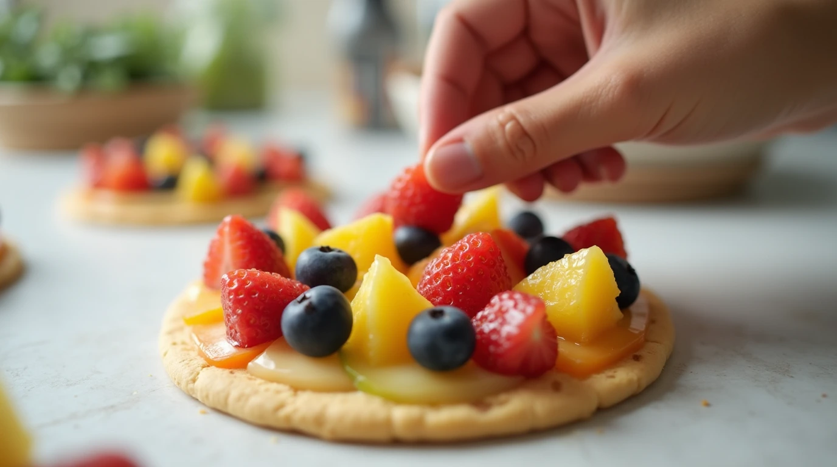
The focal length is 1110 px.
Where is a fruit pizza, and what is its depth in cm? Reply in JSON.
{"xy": [415, 320], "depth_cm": 26.6}
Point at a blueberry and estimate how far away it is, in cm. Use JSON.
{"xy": [317, 321], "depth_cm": 26.8}
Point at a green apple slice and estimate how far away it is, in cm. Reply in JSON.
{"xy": [425, 382], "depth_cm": 26.6}
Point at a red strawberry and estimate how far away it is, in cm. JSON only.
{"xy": [465, 275], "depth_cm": 28.7}
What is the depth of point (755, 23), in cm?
30.2
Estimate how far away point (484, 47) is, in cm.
38.0
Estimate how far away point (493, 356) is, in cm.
26.9
